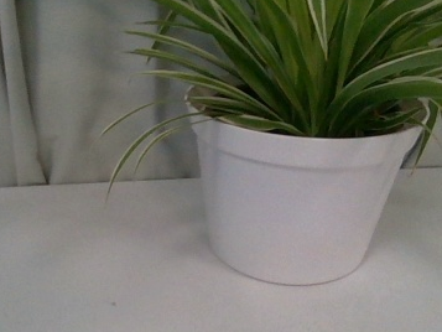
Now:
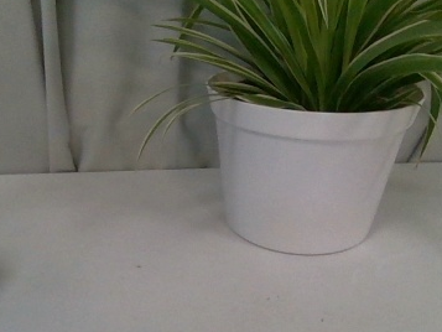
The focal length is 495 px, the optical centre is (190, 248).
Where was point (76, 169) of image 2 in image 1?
[46, 181]
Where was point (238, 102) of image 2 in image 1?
[221, 124]
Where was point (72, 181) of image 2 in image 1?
[42, 197]
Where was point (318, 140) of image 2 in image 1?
[312, 168]
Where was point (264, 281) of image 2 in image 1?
[252, 320]
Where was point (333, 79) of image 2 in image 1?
[327, 97]
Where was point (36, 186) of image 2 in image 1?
[2, 202]
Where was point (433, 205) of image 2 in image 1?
[431, 220]
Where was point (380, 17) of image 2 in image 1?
[382, 30]
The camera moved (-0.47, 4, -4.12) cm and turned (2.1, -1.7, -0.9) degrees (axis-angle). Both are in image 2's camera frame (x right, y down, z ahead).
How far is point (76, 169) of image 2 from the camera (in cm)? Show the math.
In image 1: (46, 181)
Lens distortion: small
With the camera's turn undone = (46, 181) rotated by (-2.1, 1.7, 0.9) degrees = (63, 198)
Parallax in y = 198 - 169 = 29 px
Pixels from centre = 198 - 248 = -50 px
Depth = (focal length · move down - pixels from centre · move ahead) / parallax = (495 · 4 - (-50) · (-4.12)) / 29 = (1980 - 206) / 29 = 1774 / 29 = 61.2 cm
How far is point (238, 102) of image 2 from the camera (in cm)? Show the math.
In image 1: (221, 124)
Lens distortion: small
With the camera's turn undone = (221, 124) rotated by (-2.1, 1.7, 0.9) degrees = (237, 143)
Parallax in y = 143 - 102 = 41 px
Pixels from centre = 143 - 248 = -105 px
Depth = (focal length · move down - pixels from centre · move ahead) / parallax = (495 · 4 - (-105) · (-4.12)) / 41 = (1980 - 432.6) / 41 = 1547.4 / 41 = 37.7 cm
